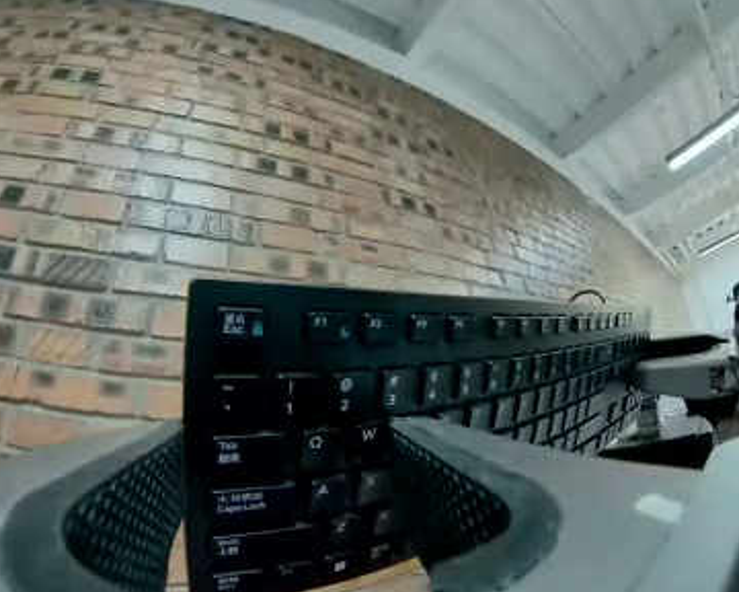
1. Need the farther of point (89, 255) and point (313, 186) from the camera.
point (313, 186)
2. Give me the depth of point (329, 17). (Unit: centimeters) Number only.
115.2
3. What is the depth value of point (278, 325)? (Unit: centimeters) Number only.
9.2
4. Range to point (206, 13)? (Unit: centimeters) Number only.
68.6
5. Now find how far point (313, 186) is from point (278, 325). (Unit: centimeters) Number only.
62.4
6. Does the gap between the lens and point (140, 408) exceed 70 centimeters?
No
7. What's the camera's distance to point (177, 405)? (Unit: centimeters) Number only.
37.4
